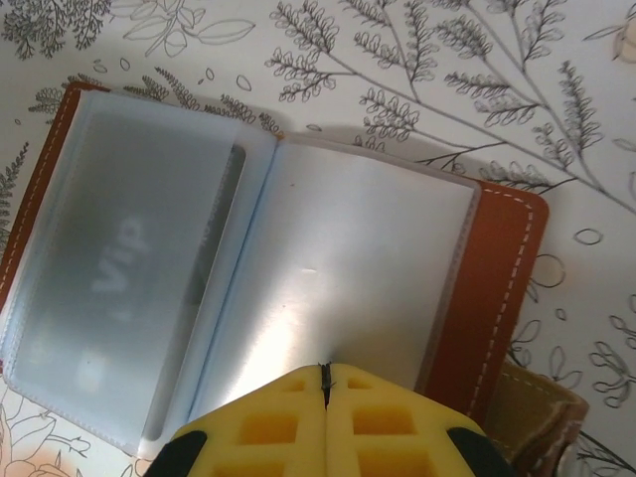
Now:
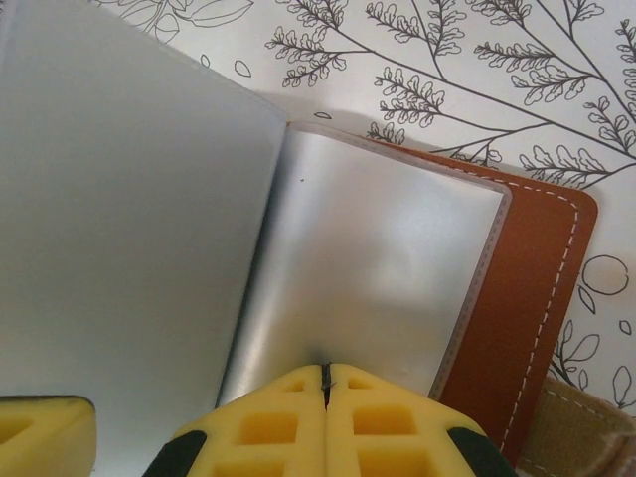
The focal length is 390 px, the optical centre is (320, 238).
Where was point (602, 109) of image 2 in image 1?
[547, 133]
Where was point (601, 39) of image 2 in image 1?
[547, 75]
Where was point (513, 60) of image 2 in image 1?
[476, 88]
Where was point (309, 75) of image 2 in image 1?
[303, 91]
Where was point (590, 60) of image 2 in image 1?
[538, 92]
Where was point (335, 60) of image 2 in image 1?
[326, 80]
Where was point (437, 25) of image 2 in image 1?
[414, 55]
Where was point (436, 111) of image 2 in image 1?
[411, 129]
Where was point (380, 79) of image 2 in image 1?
[364, 99]
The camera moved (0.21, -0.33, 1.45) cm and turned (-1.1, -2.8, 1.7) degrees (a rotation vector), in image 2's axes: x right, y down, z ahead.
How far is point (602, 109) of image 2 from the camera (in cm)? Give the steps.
Same point in image 1: (547, 133)
Lens distortion: small
Without the rotation = (547, 133) rotated by (1.1, 2.8, -1.7) degrees = (571, 114)
Parallax in x = 571 - 602 = -31 px
Pixels from centre = 571 - 320 = 251 px
Depth = (focal length · move right - pixels from centre · move ahead) / parallax = (390 · 0.21 - 251 · 1.45) / (-31) = (81.9 - 363.95) / (-31) = -282.05 / (-31) = 9.1 cm
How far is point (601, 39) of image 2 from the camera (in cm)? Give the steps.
Same point in image 1: (547, 75)
Lens distortion: small
Without the rotation = (547, 75) rotated by (1.1, 2.8, -1.7) degrees = (570, 54)
Parallax in x = 570 - 601 = -31 px
Pixels from centre = 570 - 320 = 250 px
Depth = (focal length · move right - pixels from centre · move ahead) / parallax = (390 · 0.21 - 250 · 1.45) / (-31) = (81.9 - 362.5) / (-31) = -280.6 / (-31) = 9.1 cm
